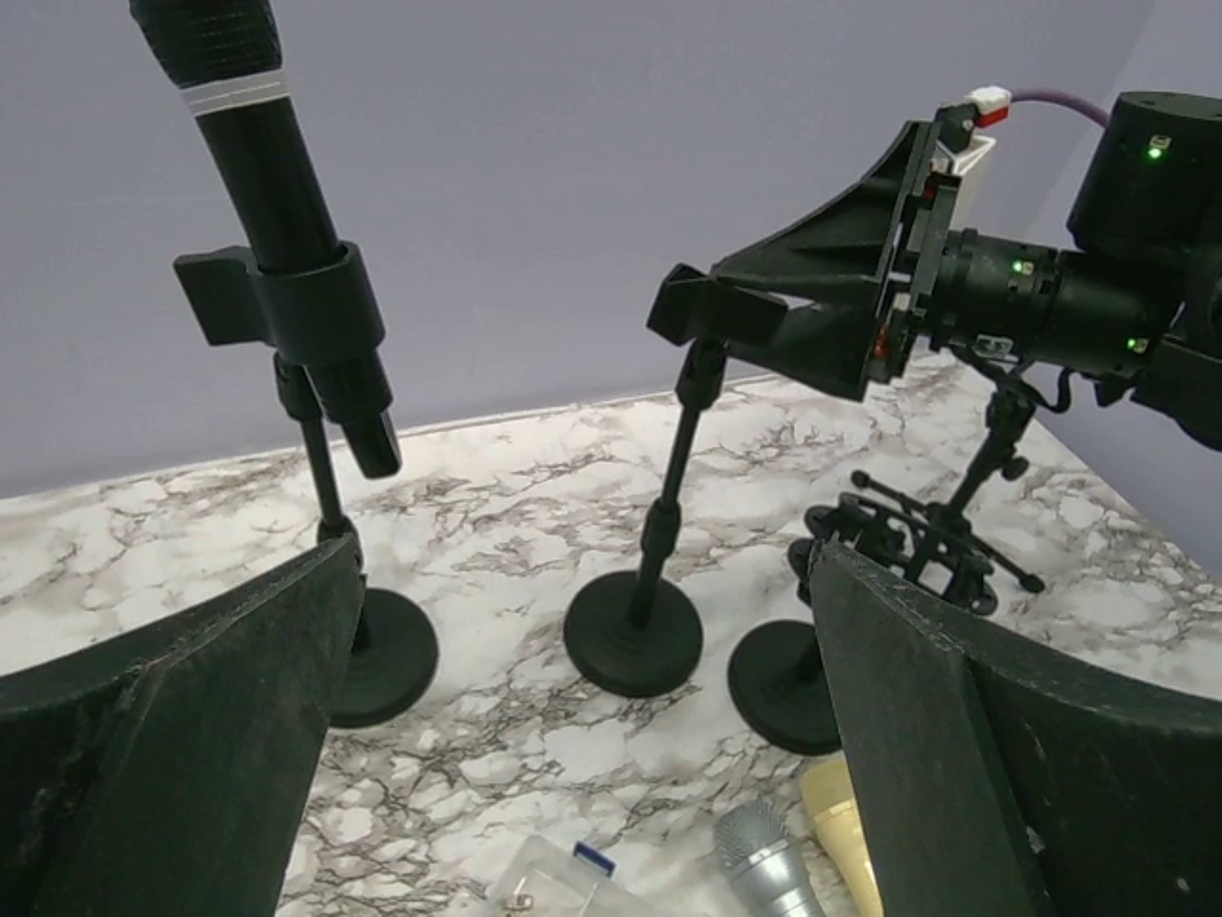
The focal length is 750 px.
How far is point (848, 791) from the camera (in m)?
0.476
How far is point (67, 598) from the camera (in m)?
0.546
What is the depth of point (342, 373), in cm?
32.0
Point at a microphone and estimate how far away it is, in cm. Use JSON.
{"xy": [760, 860], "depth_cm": 44.0}
